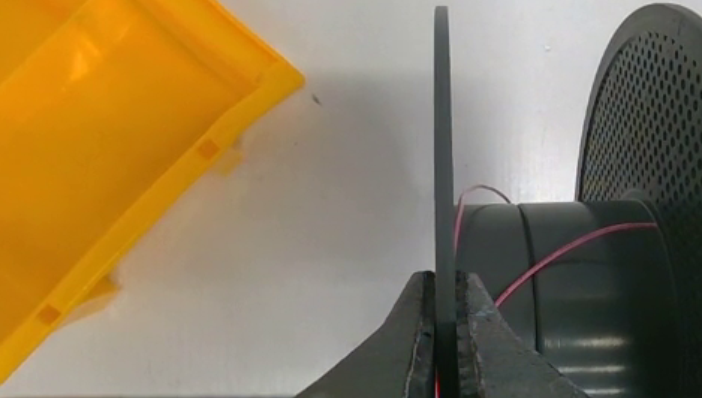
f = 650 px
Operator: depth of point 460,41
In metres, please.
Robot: About 0.356 m.
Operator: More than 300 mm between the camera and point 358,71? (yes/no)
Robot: Yes.
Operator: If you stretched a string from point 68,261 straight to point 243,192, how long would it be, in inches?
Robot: About 3.5 in.
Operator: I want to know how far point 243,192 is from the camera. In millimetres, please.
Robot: About 351 mm.
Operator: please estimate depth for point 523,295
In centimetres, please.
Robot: About 16.4 cm.
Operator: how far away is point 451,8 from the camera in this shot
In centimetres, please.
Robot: About 35.7 cm.
